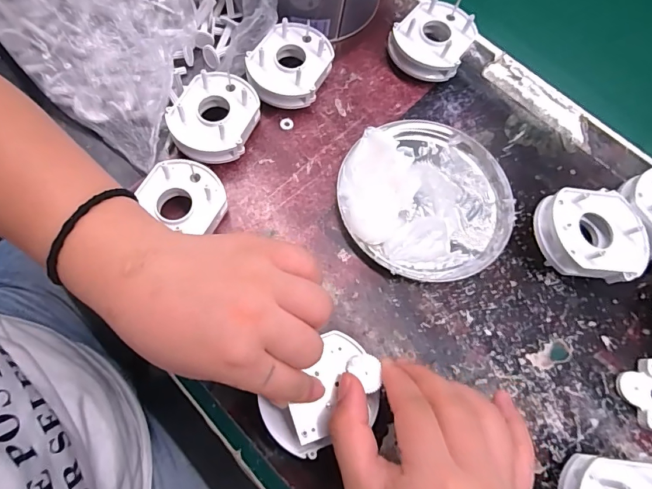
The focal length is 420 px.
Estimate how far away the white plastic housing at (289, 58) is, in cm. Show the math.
Edge pixels: (308, 25), (266, 104)
Actual size: about 7.4 cm
Apparent size = sqrt((308 - 266)^2 + (104 - 25)^2) = 89 px
Depth = focal length * actual size / apparent size = 420 * 7.4 / 89 = 34.9 cm
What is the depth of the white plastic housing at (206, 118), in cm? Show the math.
Edge pixels: (164, 116), (260, 116)
Actual size: about 7.5 cm
Apparent size = 260 - 164 = 96 px
Depth = focal length * actual size / apparent size = 420 * 7.5 / 96 = 32.8 cm
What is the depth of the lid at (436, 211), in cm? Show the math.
Edge pixels: (337, 201), (514, 201)
Actual size: about 13.2 cm
Apparent size = 514 - 337 = 177 px
Depth = focal length * actual size / apparent size = 420 * 13.2 / 177 = 31.3 cm
